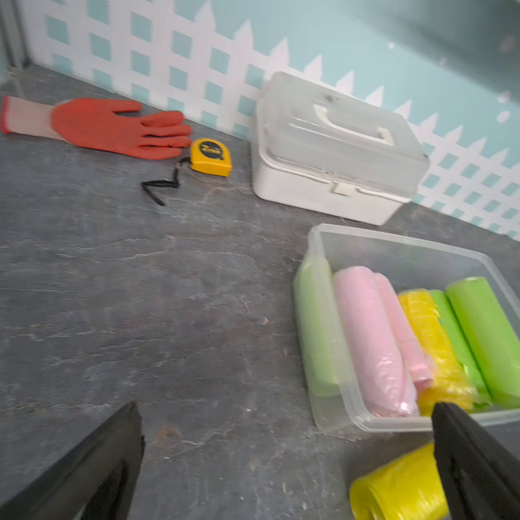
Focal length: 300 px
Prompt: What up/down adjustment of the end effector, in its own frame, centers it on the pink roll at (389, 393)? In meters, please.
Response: down 0.117 meters

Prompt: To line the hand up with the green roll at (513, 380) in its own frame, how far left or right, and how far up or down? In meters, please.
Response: right 0.252 meters, down 0.173 meters

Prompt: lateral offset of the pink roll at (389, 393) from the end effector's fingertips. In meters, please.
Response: right 0.088 meters

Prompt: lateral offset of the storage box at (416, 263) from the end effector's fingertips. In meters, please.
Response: right 0.186 meters

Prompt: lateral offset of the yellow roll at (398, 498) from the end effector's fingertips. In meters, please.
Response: right 0.094 meters

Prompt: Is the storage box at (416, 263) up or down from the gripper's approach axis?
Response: down

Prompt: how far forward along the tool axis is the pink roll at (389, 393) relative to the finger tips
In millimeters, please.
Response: approx. 108 millimeters

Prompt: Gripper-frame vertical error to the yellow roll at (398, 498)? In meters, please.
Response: down 0.186 meters

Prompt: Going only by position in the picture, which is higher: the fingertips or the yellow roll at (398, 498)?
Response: the fingertips

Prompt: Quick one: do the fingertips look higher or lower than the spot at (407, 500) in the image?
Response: higher

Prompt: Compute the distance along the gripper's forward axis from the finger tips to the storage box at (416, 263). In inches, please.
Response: approx. 12.0 inches

